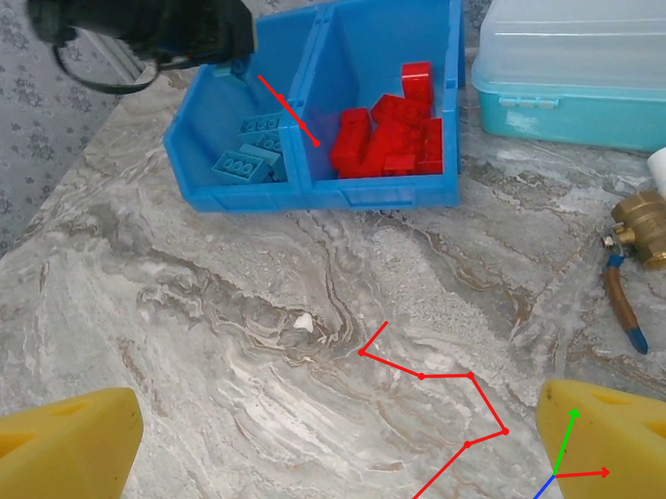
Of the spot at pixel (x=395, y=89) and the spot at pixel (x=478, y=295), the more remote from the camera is the spot at pixel (x=395, y=89).
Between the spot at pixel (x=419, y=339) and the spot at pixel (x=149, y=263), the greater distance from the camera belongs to the spot at pixel (x=149, y=263).
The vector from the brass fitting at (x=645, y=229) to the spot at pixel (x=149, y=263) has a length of 51.6 cm.
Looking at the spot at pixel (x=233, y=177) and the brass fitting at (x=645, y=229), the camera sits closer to the brass fitting at (x=645, y=229).
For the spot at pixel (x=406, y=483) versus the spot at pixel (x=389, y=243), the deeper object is the spot at pixel (x=389, y=243).
